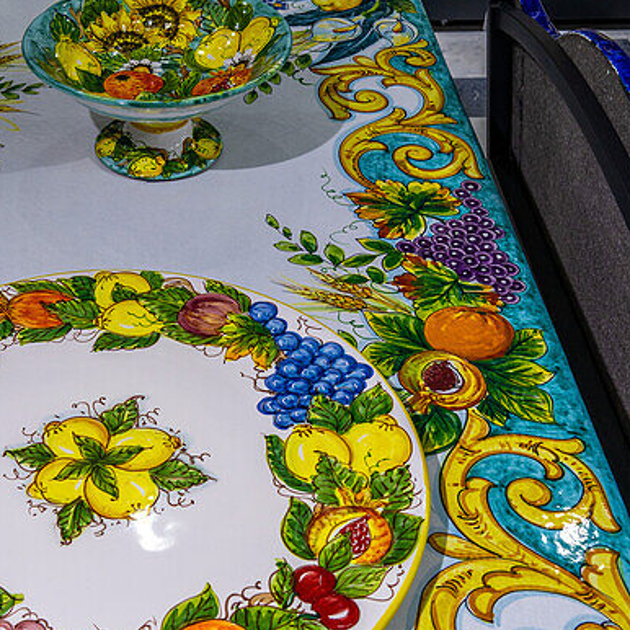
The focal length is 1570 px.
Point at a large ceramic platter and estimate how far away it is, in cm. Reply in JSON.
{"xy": [102, 513], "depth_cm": 151.7}
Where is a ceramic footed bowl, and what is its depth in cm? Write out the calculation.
Location: (155, 66)
Edge pixels: (30, 69), (286, 62)
Apparent span = sqrt((286 - 30)^2 + (69 - 62)^2) = 256 px
Actual span: about 36.1 cm
Distance from the camera = focal length * actual span / apparent span = 1570 * 36.1 / 256 = 221.4 cm
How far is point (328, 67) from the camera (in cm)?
234.2
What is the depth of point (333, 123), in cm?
220.6
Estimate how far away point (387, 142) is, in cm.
214.7
